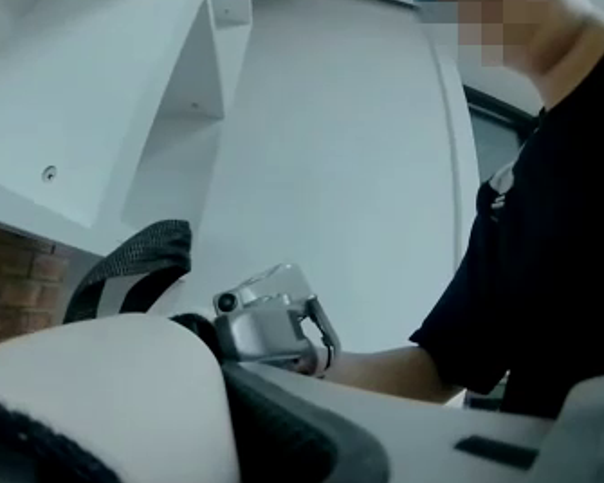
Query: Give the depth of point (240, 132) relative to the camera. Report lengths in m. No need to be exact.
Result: About 0.85 meters.
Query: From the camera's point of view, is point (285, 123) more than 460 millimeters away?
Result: Yes.
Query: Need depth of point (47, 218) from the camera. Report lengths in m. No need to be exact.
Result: About 0.10 meters.
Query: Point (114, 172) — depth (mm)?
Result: About 155 millimeters.
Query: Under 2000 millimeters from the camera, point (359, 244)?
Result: Yes.
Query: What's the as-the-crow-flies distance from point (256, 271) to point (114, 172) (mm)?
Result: About 621 millimeters.
